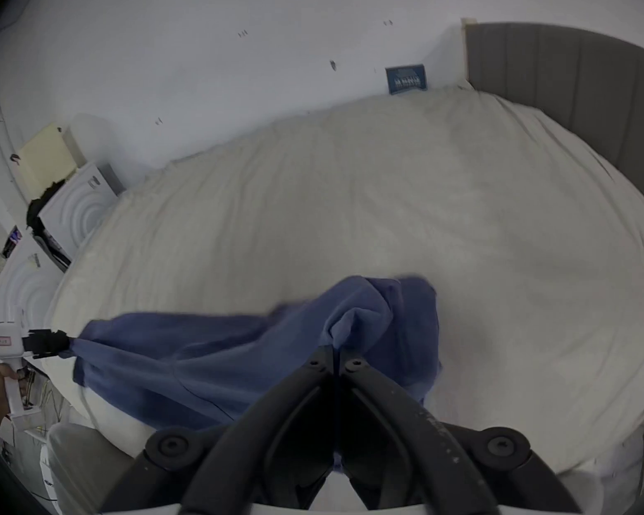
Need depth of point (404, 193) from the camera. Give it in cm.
32.8 cm
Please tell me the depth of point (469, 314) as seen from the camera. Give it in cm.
19.5 cm
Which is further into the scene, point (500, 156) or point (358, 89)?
point (358, 89)
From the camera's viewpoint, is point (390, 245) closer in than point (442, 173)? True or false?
true
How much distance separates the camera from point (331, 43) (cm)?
71.1 cm
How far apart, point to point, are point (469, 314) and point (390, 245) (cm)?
12.5 cm
